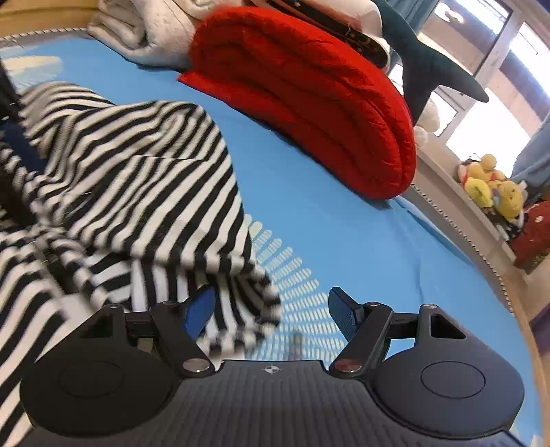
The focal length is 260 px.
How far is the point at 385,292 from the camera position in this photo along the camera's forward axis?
0.369 meters

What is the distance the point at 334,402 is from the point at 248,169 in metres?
0.416

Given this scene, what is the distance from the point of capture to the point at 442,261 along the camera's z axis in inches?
22.53

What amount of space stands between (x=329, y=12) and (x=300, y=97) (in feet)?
0.837

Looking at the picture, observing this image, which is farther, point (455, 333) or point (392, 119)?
point (392, 119)

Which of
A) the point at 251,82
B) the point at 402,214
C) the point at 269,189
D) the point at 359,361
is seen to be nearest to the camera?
the point at 359,361

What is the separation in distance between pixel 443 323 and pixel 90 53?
0.995m

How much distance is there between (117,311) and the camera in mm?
79

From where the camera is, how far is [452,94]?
1262mm

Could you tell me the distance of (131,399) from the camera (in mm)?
41

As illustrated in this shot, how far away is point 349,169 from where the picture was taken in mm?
519

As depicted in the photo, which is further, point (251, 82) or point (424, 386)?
point (251, 82)

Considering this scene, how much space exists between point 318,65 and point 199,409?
513 mm

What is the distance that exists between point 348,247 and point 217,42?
0.527 m

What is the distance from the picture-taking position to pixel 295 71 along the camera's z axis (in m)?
0.442

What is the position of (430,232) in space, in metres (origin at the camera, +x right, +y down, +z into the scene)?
(0.472, 0.006, 0.668)

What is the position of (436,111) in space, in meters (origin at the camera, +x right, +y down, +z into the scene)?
(0.660, -0.480, 0.806)

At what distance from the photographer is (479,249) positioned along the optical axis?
86.7 centimetres

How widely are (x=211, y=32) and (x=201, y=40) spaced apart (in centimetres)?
4.0

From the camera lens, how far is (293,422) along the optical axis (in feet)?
0.131

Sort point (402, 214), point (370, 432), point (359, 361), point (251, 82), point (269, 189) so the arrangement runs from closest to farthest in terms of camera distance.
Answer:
point (370, 432), point (359, 361), point (269, 189), point (251, 82), point (402, 214)

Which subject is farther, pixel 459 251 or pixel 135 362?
pixel 459 251

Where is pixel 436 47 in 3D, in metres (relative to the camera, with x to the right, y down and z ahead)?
(1.117, -1.253, 1.148)
